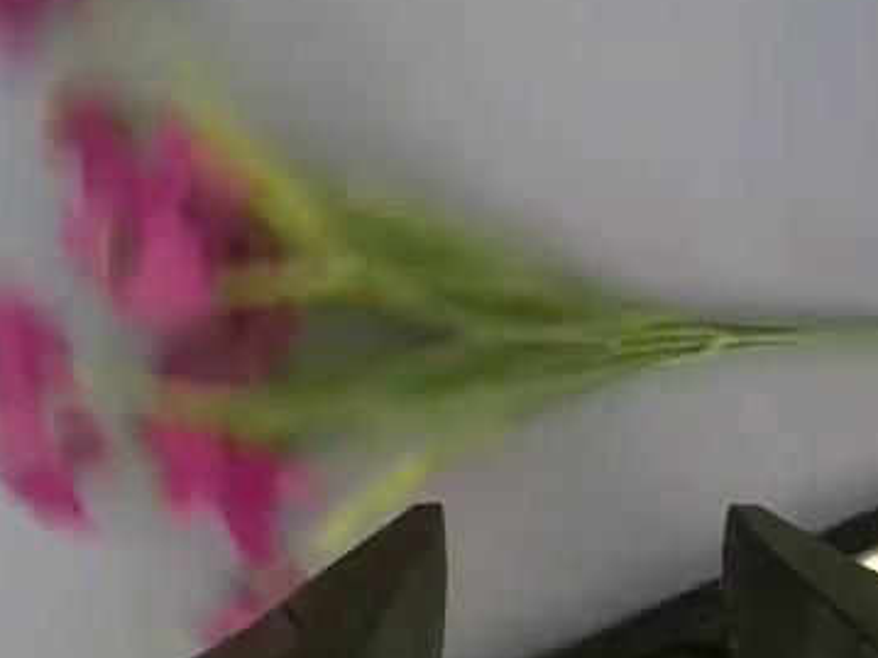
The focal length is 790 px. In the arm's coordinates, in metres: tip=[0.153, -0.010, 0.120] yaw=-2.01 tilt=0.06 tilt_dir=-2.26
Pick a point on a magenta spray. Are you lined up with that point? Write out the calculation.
Magenta spray: pixel (211, 331)
Where the gripper would land: (525, 311)
Gap right in the picture ≈ -0.089 m
Gap up in the picture ≈ -0.004 m
Picture right, in the arm's axes = (cos(yaw), sin(yaw)) = (cos(-2.01), sin(-2.01)) = (-0.425, -0.905)
Picture up, in the arm's axes = (-sin(yaw), cos(yaw)) = (0.905, -0.425)
Move = gap right × picture right + gap up × picture up = -0.089 × (-0.425, -0.905) + (-0.004) × (0.905, -0.425) = (0.034, 0.082) m
New position = tip + move = (0.153, -0.010) + (0.034, 0.082) = (0.187, 0.072) m
Length of the move = √(0.034² + 0.082²) = 0.089 m
Lined up (within 0.02 m)? 0.089 ≥ 0.02, so no
